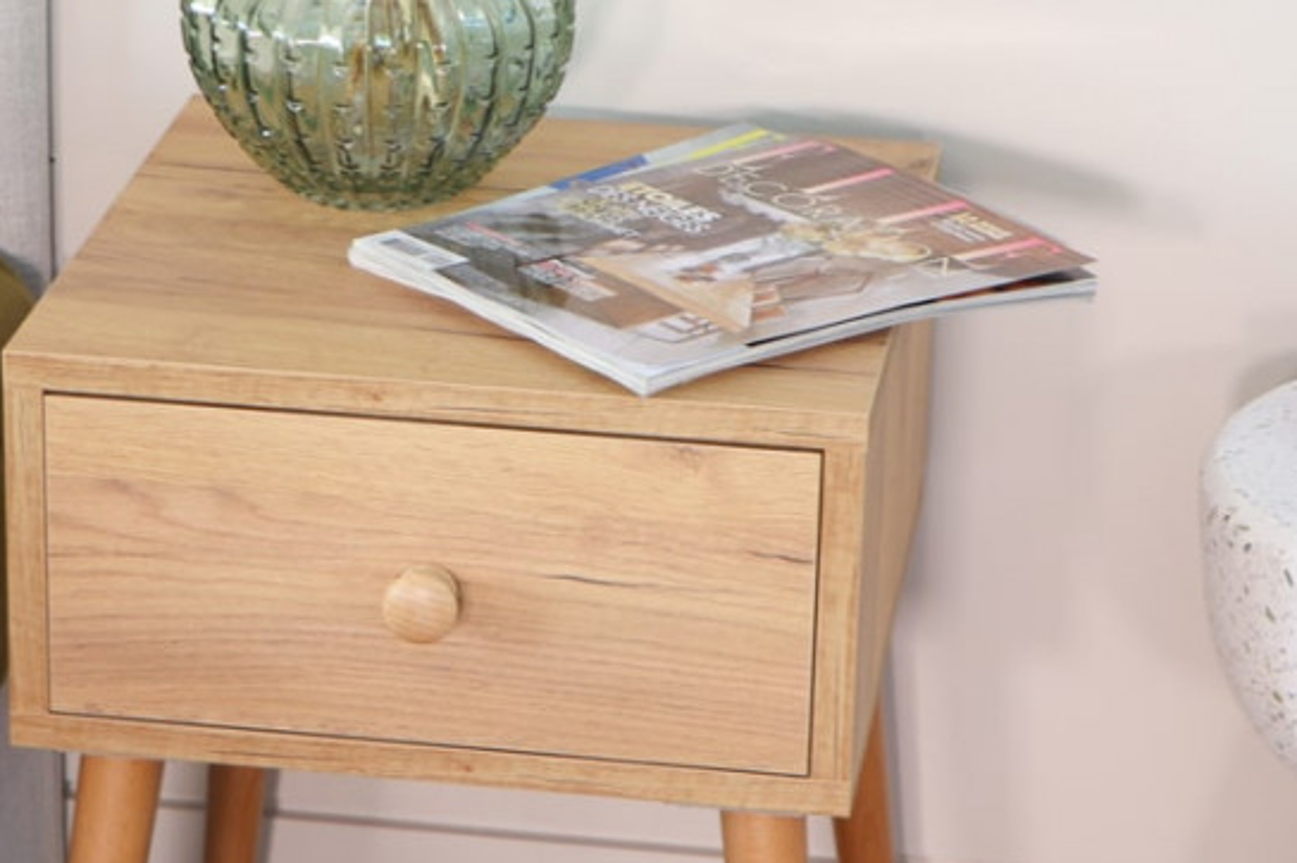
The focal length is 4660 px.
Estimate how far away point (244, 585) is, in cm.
213.8
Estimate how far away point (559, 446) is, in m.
2.084
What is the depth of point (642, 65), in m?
2.442
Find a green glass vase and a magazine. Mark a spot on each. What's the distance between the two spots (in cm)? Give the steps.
Green glass vase: pixel (377, 32), depth: about 220.4 cm
Magazine: pixel (721, 253), depth: about 216.9 cm
Difference across the image: about 19.2 cm
Depth difference = 220.4 - 216.9 = 3.5 cm
Straight-line distance = sqrt(difference across the image^2 + depth difference^2) = sqrt(19.2^2 + 3.5^2) = 19.5 cm
